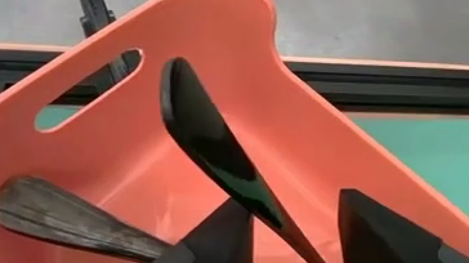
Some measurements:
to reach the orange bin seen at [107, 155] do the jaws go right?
No

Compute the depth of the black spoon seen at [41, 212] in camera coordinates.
About 15.1 cm

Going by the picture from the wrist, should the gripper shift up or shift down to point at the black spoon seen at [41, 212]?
Down

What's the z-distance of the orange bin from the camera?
About 17.9 cm

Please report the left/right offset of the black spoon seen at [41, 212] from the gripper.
Left by 8.8 cm

